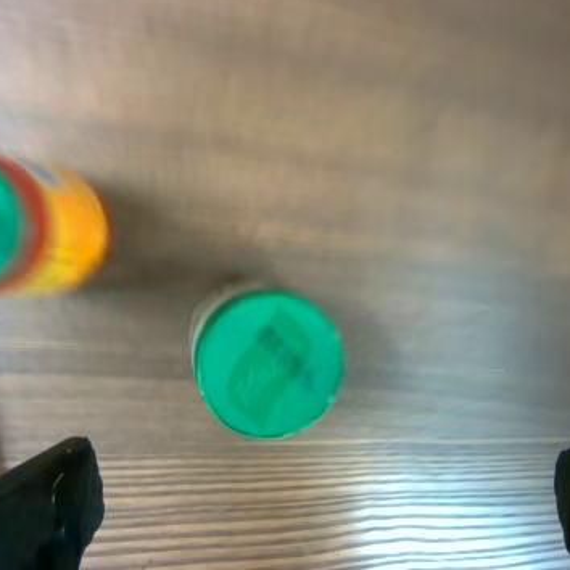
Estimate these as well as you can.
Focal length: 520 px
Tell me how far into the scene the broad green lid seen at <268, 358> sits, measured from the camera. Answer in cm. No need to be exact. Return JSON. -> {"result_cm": 23}
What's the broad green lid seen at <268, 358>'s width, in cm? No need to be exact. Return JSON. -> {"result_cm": 6}
